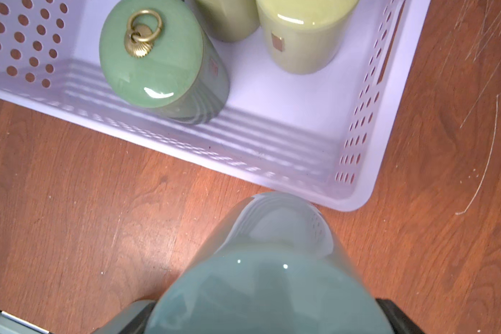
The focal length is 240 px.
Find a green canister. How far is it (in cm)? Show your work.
Pixel: (161, 60)
Endpoints: (113, 90), (206, 35)
Size in the image = √((206 − 113)² + (90 − 35)²) = 108 px
Actual size ≈ 7.6 cm
Depth = focal length × actual size / size in the image = 240 × 7.6 / 108 = 16.9 cm
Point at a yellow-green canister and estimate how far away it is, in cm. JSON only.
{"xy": [304, 12], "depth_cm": 16.3}
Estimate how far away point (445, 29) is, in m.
0.233
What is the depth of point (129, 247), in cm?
26.7
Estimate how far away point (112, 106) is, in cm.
26.2
